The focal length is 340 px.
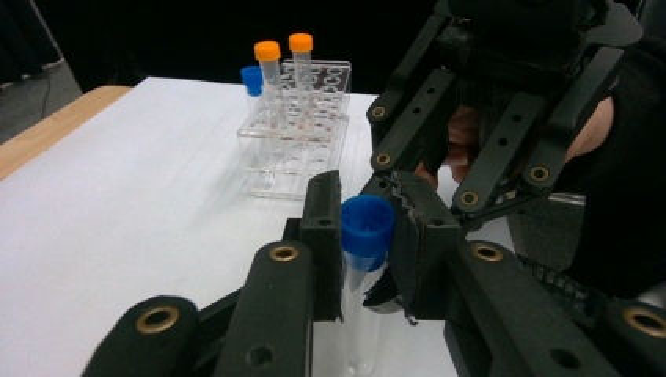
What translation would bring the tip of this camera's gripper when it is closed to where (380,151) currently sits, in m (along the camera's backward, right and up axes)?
(-0.024, 0.010, 0.023)

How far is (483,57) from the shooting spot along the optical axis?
13.2cm

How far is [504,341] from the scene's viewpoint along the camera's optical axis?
1.99 inches

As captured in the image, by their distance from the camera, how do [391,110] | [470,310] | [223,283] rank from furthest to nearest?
[223,283]
[391,110]
[470,310]

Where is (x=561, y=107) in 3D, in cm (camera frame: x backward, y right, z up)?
(-11.4, 7.7, 2.7)

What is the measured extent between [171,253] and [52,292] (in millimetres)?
85

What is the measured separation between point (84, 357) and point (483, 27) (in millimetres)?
291

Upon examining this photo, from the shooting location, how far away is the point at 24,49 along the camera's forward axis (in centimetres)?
191.0

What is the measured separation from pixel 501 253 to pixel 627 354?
24 mm

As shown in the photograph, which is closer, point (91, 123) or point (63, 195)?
point (63, 195)

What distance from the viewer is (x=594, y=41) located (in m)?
0.118

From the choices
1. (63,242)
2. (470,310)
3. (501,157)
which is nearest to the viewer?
(470,310)

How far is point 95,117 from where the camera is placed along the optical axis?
44.2cm

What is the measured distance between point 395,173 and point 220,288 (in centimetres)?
20.3

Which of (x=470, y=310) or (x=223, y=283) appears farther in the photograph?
(x=223, y=283)

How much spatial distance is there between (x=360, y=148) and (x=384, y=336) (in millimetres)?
217

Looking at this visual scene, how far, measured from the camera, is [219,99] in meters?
0.478

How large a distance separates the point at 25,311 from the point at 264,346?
289 mm

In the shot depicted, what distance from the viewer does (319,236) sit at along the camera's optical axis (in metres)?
0.076

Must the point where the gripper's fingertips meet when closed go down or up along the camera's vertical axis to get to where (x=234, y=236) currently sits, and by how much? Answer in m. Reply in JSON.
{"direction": "down", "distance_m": 0.033}

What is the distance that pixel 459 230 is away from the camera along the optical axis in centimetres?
7.2

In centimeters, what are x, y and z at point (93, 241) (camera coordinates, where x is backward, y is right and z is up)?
(-28.8, -20.4, -4.4)

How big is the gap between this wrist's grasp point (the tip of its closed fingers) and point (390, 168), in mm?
28

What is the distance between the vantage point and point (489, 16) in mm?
129

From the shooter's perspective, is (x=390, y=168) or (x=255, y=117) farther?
(x=255, y=117)

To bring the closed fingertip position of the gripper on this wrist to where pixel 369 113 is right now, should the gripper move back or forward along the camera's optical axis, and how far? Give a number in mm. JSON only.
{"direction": "forward", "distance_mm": 31}

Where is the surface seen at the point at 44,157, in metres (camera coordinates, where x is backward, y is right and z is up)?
(-0.376, -0.320, 0.035)
